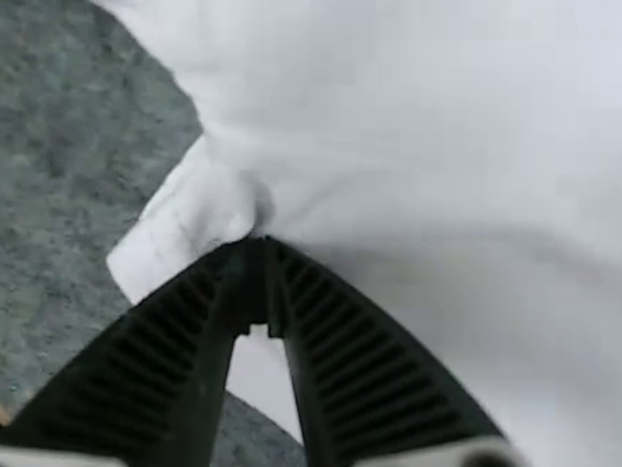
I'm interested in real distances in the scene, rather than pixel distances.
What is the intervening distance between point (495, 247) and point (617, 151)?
26 millimetres

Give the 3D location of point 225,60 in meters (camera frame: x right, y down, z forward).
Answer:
(-0.014, -0.028, 0.099)

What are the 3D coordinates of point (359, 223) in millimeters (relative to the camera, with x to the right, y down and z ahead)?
(9, -2, 119)

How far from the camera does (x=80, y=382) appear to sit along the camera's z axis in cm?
9.3

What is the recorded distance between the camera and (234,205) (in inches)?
4.69

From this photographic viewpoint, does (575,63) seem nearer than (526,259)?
Yes

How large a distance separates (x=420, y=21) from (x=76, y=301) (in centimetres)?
9.9

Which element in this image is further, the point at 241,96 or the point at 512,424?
the point at 512,424

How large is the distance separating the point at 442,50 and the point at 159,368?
0.07 metres

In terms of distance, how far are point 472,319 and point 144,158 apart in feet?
0.23

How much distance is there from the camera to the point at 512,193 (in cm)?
11.1

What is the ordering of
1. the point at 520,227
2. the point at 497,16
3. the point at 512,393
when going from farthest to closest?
the point at 512,393, the point at 520,227, the point at 497,16

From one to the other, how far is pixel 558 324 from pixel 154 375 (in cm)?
7.9

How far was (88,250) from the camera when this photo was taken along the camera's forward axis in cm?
13.4

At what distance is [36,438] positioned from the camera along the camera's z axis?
84mm

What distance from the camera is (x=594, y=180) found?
4.28 inches

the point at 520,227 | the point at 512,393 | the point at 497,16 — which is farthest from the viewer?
the point at 512,393

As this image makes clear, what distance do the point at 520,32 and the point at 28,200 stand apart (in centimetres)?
9.7

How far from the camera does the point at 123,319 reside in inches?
4.14

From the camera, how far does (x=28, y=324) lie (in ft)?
0.50

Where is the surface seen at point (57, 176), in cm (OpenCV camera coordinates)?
(-4.9, -1.1, 12.1)

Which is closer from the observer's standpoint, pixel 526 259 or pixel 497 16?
pixel 497 16

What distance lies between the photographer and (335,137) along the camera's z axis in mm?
107
